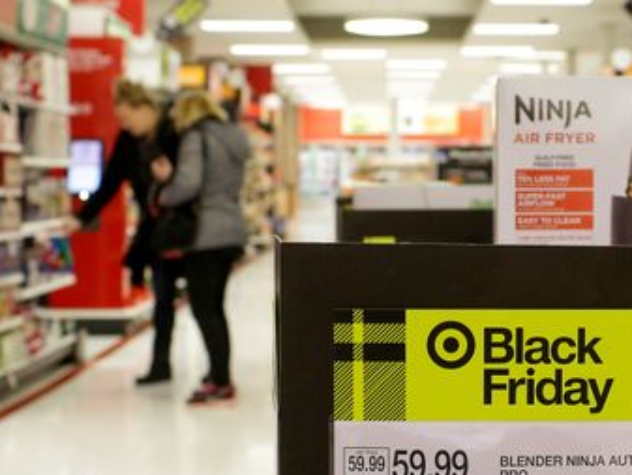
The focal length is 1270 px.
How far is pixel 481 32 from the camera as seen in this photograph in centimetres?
1928

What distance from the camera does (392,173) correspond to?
1213cm

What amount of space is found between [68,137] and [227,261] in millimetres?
2596

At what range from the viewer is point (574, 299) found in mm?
1122

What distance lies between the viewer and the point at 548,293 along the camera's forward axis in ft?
3.69

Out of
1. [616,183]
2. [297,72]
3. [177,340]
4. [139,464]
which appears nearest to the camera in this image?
[616,183]

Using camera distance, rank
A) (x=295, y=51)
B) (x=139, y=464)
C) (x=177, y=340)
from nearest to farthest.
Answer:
(x=139, y=464), (x=177, y=340), (x=295, y=51)

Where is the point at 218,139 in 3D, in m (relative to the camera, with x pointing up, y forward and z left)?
(0.54, 7.17, 0.54)

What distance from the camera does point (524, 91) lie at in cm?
175

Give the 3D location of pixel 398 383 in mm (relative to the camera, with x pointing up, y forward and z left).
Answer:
(-133, 1148, -75)

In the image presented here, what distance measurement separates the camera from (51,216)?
8548mm

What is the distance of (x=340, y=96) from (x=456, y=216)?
32271mm

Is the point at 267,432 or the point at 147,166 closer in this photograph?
the point at 267,432

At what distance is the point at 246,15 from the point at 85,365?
9.18 metres

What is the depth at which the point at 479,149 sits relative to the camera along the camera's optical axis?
10997mm

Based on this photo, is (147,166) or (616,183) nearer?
(616,183)

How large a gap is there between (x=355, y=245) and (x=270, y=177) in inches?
1037

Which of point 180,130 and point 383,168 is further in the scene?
point 383,168

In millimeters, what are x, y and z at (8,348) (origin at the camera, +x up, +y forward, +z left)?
(-624, 7371, 1716)

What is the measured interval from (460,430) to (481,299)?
0.12m

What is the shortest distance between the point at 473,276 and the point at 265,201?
22.5 metres

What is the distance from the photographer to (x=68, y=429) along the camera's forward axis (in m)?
6.53

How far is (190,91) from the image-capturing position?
7353mm
